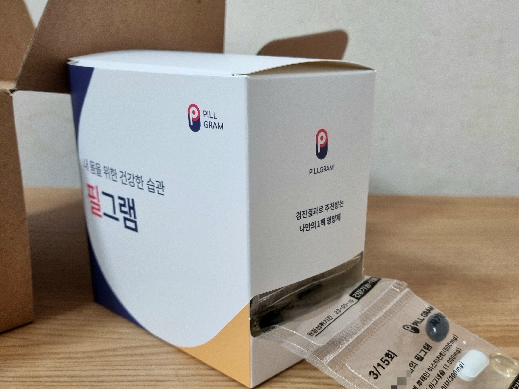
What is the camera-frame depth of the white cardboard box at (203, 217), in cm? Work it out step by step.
Edges: (245, 54), (245, 385)
True size parallel to the image plane ≈ 15.6 cm
Apparent size = 385 - 54 = 331 px
Focal length ≈ 560 px
Distance from the camera = focal length × true size / apparent size = 560 × 15.6 / 331 = 26.4 cm
